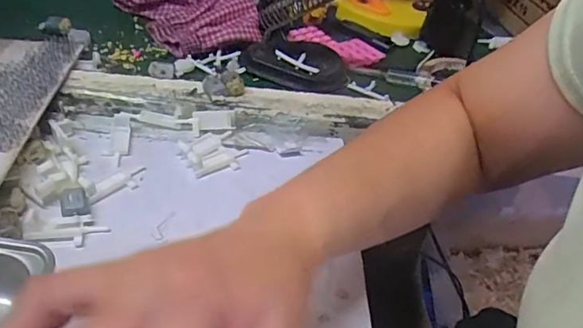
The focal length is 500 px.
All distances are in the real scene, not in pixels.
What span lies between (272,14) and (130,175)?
23.1 cm

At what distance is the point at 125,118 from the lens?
0.469 meters

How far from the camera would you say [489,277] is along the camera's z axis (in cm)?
102.0

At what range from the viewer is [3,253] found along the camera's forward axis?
1.005 ft

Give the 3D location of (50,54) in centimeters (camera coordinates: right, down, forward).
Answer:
(-25.2, -11.5, 50.4)

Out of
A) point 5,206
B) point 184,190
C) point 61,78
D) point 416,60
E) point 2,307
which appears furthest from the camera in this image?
point 416,60

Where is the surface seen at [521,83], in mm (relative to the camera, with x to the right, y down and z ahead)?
(145, -51, 333)

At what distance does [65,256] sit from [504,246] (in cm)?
90.4

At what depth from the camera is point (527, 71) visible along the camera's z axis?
330 millimetres

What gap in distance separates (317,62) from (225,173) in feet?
0.668

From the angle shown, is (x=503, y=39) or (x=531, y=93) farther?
(x=503, y=39)

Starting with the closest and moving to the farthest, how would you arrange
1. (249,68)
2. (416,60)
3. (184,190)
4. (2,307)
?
(2,307) → (184,190) → (249,68) → (416,60)

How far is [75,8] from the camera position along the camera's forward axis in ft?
2.526

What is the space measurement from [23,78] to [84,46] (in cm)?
11.6

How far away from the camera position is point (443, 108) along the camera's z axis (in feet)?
1.193

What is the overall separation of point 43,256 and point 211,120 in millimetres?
217

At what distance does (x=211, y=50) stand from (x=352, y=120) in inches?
7.51

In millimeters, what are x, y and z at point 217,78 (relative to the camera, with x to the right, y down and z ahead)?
(-75, -86, 503)

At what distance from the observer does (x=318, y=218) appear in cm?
24.9

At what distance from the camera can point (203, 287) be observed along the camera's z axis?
0.190 metres

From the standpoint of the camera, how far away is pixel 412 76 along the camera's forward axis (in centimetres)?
59.4

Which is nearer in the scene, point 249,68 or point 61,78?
point 61,78

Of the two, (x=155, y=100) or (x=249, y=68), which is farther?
(x=249, y=68)
